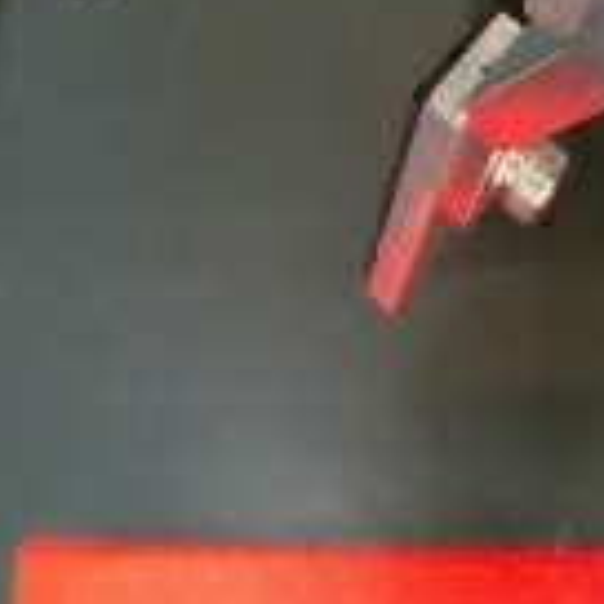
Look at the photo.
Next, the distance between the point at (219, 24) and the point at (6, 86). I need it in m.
0.096
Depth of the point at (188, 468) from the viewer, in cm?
23.3
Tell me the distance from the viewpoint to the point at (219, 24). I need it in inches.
10.7
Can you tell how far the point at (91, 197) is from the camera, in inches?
10.3
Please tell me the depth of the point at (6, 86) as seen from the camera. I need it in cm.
28.1
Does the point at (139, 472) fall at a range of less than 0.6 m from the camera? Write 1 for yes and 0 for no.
1
